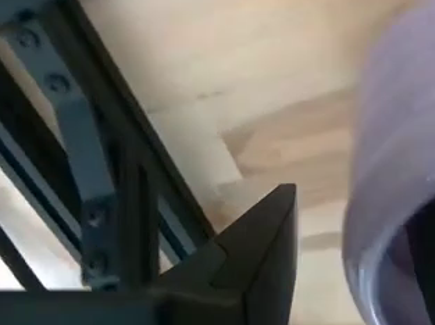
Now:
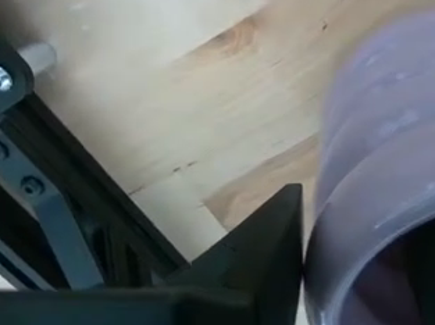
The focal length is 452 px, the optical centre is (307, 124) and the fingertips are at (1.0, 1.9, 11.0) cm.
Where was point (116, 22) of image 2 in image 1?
out of view
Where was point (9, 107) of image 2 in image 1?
out of view
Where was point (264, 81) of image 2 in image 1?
[314, 21]
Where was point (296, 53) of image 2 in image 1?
out of view
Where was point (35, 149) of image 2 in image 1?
[64, 46]
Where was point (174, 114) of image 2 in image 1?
[212, 39]
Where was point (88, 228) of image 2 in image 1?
[106, 138]
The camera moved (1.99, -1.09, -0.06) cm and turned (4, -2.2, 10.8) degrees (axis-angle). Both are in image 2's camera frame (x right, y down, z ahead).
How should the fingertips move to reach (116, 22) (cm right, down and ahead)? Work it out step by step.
Match in image 1: out of view, so can't triangulate
Depth ≈ 17.7 cm
Right of the camera = (x - centre x) × depth / focal length = (116 - 307) × 17.7 / 452 = -7.5 cm
Down from the camera = (y - centre y) × depth / focal length = (22 - 124) × 17.7 / 452 = -4.0 cm
Offset = (right, down, depth) - fingertips = (-7.5, -4.0, 17.7) - (1.0, 1.9, 11.0) = (-8.5, -5.9, 6.7) cm
Between the fingers? no
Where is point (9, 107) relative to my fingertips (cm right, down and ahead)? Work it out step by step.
Match in image 1: out of view, so can't triangulate
Depth ≈ 17.1 cm
Right of the camera = (x - centre x) × depth / focal length = (9 - 307) × 17.1 / 452 = -11.3 cm
Down from the camera = (y - centre y) × depth / focal length = (107 - 124) × 17.1 / 452 = -0.6 cm
Offset = (right, down, depth) - fingertips = (-11.3, -0.6, 17.1) - (1.0, 1.9, 11.0) = (-12.3, -2.5, 6.1) cm
Between the fingers? no
